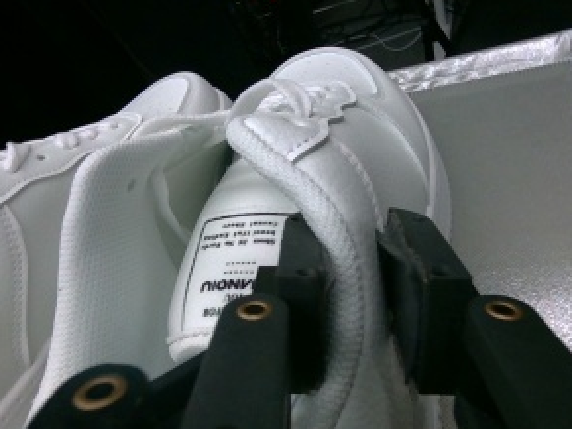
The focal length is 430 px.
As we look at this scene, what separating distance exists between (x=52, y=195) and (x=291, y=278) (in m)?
0.156

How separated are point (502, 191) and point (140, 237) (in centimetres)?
14.7

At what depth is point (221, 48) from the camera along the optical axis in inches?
67.96

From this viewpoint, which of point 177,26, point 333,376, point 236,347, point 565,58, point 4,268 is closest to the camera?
point 236,347

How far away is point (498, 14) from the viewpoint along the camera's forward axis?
872 millimetres

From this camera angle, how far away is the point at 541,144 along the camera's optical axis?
18.5cm

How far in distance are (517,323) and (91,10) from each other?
5.642ft

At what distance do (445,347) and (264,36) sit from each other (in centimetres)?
188.8

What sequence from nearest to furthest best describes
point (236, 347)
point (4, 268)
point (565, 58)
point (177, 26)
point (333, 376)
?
point (236, 347), point (333, 376), point (4, 268), point (565, 58), point (177, 26)

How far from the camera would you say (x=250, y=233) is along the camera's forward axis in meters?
0.118

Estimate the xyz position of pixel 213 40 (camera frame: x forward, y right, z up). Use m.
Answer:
(1.700, -0.282, 0.683)

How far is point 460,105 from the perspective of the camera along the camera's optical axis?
0.221 m

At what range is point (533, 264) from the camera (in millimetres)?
155

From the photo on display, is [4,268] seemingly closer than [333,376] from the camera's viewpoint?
No

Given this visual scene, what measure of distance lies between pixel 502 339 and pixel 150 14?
1.755 metres

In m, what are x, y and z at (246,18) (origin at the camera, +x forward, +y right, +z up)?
(1.726, -0.154, 0.785)

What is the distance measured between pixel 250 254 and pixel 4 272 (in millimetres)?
120

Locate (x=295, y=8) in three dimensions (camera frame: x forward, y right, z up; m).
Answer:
(1.715, 0.042, 0.826)

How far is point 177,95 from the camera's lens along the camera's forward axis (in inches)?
10.46

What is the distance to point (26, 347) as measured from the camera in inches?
6.98

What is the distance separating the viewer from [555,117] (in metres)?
0.191

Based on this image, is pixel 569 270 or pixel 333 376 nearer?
pixel 333 376

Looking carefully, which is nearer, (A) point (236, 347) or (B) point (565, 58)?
(A) point (236, 347)
